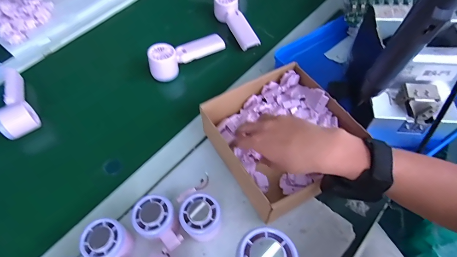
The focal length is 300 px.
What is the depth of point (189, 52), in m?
0.59
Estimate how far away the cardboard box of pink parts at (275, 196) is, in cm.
48.5
